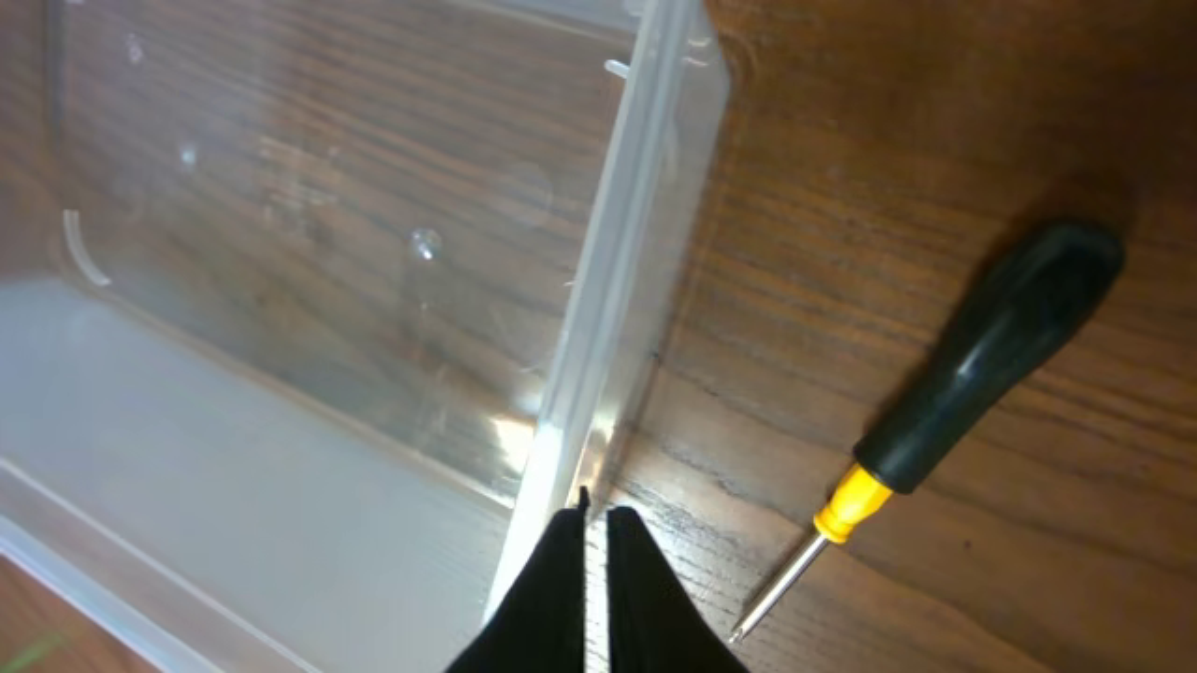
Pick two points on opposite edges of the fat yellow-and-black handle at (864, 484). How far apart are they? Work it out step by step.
Actual span ≈ 15.1 cm
Edges: (734, 628), (1100, 226)
Span in the image = √((1100 - 734)² + (628 - 226)²) = 544 px
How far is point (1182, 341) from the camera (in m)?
0.14
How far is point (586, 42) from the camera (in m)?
0.18
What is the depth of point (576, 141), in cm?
18.6
